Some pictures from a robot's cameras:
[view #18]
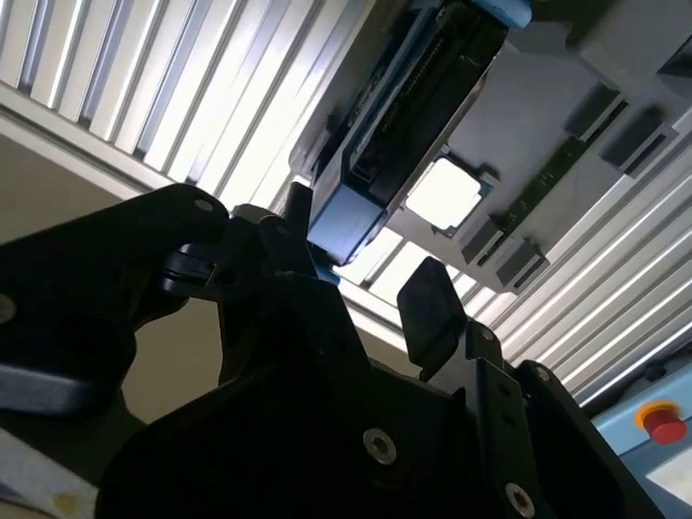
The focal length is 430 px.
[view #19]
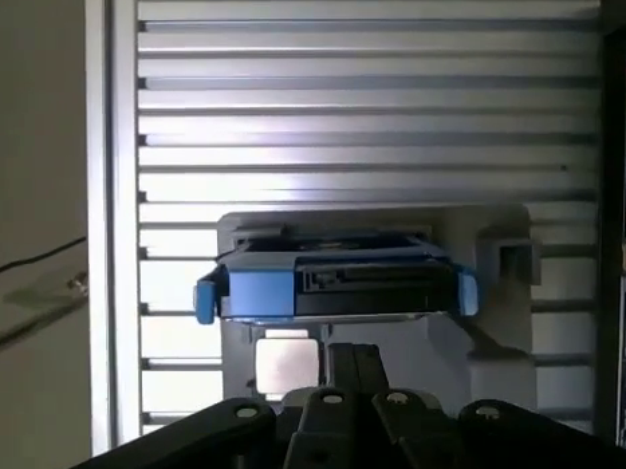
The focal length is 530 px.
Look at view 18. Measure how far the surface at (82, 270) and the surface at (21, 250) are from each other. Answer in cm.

1

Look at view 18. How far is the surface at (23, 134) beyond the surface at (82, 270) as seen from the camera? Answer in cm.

23

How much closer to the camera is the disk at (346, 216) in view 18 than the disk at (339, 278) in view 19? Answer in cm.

7

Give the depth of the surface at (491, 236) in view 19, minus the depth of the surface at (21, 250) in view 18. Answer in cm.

30

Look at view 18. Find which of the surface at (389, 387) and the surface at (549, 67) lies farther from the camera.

surface at (549, 67)

